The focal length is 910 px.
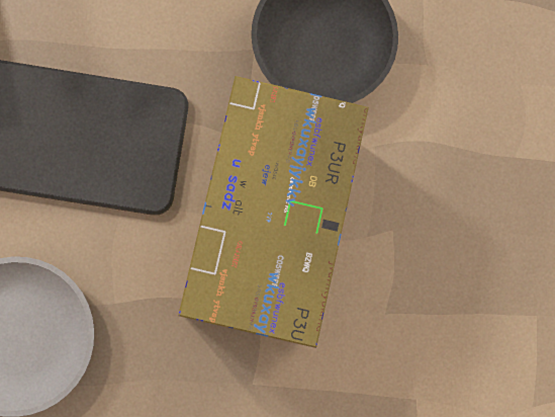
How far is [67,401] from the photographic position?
0.49m

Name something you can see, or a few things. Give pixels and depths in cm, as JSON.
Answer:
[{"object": "box", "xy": [274, 212], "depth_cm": 43.4}, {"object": "bowl", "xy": [14, 336], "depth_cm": 48.3}, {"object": "phone", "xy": [47, 133], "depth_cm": 49.2}]

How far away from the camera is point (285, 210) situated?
0.43 metres

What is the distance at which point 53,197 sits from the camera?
49.0 centimetres

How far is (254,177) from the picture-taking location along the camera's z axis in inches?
17.11

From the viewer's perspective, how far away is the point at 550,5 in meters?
0.53

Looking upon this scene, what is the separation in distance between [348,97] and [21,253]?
0.651 ft

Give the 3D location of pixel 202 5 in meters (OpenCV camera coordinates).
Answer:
(-0.043, -0.116, 0.515)

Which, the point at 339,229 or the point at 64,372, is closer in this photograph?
the point at 339,229

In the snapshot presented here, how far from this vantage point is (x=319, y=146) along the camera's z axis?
1.439 feet

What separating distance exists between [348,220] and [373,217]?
0.047ft

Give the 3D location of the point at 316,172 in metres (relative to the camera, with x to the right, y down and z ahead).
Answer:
(0.019, -0.017, 0.437)

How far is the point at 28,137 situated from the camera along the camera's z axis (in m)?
0.49

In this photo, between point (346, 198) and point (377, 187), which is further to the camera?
point (377, 187)

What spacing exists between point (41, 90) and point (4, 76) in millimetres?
22

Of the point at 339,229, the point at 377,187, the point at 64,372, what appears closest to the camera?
the point at 339,229

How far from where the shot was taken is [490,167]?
20.36 inches

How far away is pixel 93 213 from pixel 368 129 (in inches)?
6.34
